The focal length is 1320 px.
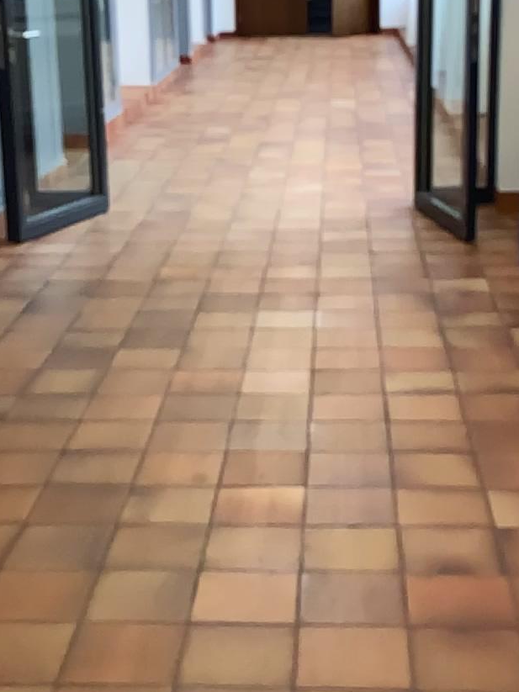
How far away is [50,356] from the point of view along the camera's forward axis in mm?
4883

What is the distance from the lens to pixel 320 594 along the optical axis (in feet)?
10.4

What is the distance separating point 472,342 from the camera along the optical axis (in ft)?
16.3

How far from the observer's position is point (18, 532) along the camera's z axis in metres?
3.51

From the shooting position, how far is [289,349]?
4.92m

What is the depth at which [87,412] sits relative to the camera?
4.34 m

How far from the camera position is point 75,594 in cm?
318

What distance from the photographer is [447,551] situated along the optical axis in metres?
3.36
